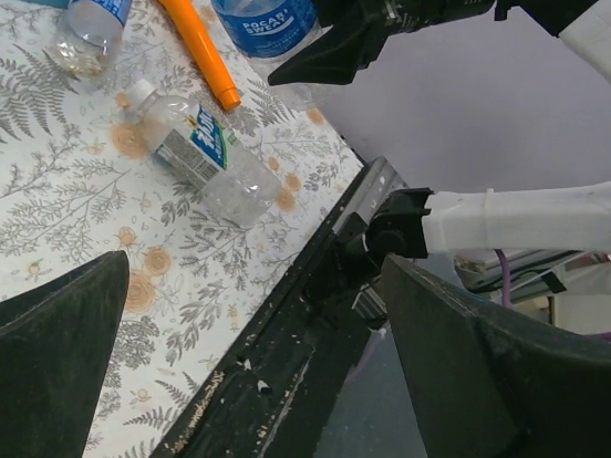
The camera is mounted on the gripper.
Turning the camera which way, right or left, would succeed in moving the plain bottle at (86,43) toward the centre of the frame? Answer: left
Sideways bump of the plain bottle at (86,43) with the gripper: leading edge is right or left, camera view? Answer: left
